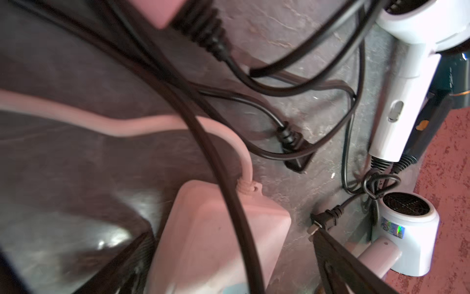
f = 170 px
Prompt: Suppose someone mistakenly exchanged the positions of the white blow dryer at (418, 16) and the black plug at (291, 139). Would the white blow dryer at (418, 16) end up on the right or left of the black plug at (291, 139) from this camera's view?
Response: Left.

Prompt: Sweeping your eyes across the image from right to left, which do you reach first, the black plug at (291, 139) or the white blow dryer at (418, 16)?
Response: The white blow dryer.

